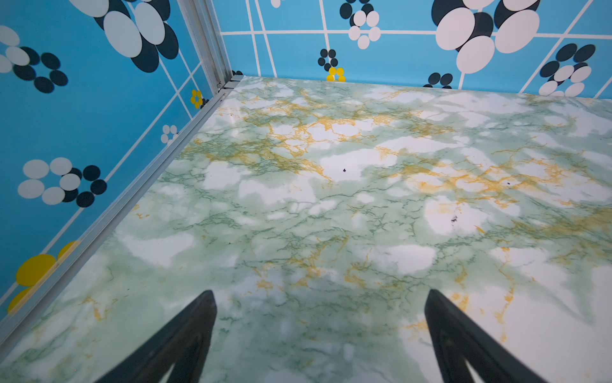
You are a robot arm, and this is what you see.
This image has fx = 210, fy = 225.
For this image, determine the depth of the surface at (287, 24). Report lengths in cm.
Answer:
38.2 centimetres.
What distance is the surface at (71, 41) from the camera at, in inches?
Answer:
8.8 inches.
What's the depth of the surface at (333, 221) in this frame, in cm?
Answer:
20.7 centimetres.
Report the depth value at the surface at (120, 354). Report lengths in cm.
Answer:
14.5 centimetres.
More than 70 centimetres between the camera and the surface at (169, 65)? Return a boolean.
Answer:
False
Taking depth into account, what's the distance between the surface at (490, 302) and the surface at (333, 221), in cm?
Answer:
13.2 centimetres.
